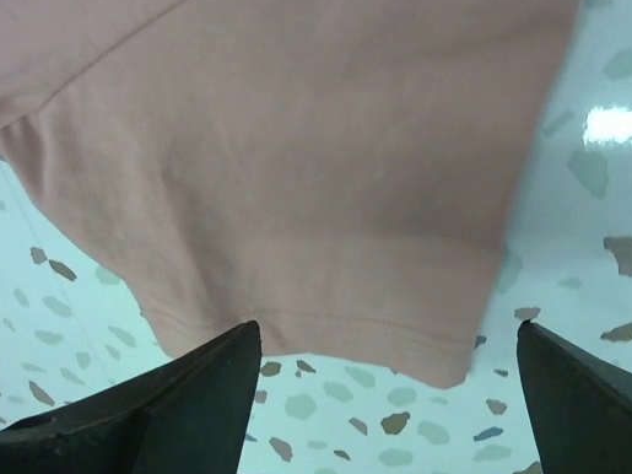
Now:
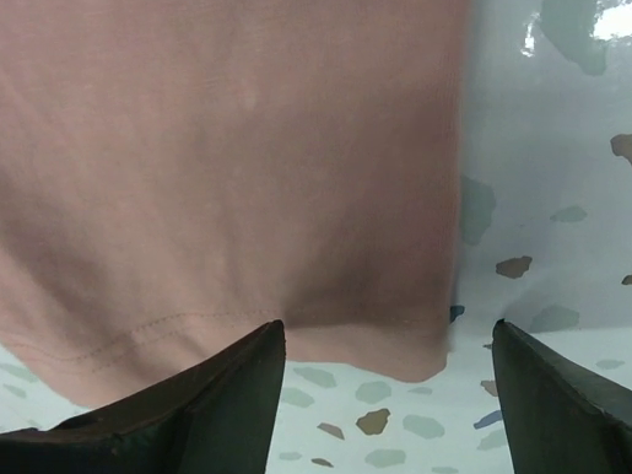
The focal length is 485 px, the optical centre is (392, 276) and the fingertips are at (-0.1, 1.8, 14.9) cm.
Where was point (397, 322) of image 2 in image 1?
[438, 338]
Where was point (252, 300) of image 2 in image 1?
[334, 306]
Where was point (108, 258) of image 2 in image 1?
[242, 260]
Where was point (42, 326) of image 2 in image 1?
[188, 298]
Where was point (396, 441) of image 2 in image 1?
[408, 443]
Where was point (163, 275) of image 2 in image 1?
[276, 278]
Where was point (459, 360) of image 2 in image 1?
[474, 379]
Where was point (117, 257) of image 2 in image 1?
[248, 260]
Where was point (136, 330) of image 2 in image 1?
[243, 315]
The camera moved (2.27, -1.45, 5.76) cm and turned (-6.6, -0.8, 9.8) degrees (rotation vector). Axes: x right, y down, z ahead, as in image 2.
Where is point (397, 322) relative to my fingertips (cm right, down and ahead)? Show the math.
In image 1: (438, 338)
Lens distortion: small
With the camera's turn undone = (438, 338) rotated by (6.6, 0.8, -9.8) degrees = (450, 273)
Disparity in x = 450 - 397 = 53 px
Pixels from centre = 450 - 392 = 58 px
Depth = (focal length * move right - pixels from centre * move ahead) / disparity = (485 * 2.27 - 58 * 5.76) / 53 = (1100.95 - 334.08) / 53 = 766.87 / 53 = 14.5 cm
Right of the camera = (x - centre x) * depth / focal length = (397 - 392) * 14.5 / 485 = 0.1 cm
Down from the camera = (y - centre y) * depth / focal length = (322 - 276) * 14.5 / 485 = 1.4 cm
From the fingertips = (right, down, depth) - fingertips = (0.1, 1.4, 14.5) - (-0.1, 1.8, 14.9) = (0.2, -0.4, -0.4) cm
Between the fingers? yes
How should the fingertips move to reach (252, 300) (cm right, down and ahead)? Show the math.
In image 1: (334, 306)
Lens distortion: small
With the camera's turn undone = (334, 306) rotated by (6.6, 0.8, -9.8) degrees = (342, 259)
Disparity in x = 342 - 252 = 90 px
Pixels from centre = 342 - 392 = -50 px
Depth = (focal length * move right - pixels from centre * move ahead) / disparity = (485 * 2.27 - (-50) * 5.76) / 90 = (1100.95 - (-288)) / 90 = 1388.95 / 90 = 15.4 cm
Right of the camera = (x - centre x) * depth / focal length = (252 - 392) * 15.4 / 485 = -4.4 cm
Down from the camera = (y - centre y) * depth / focal length = (300 - 276) * 15.4 / 485 = 0.8 cm
From the fingertips = (right, down, depth) - fingertips = (-4.4, 0.8, 15.4) - (-0.1, 1.8, 14.9) = (-4.3, -1.0, 0.5) cm
Between the fingers? maybe
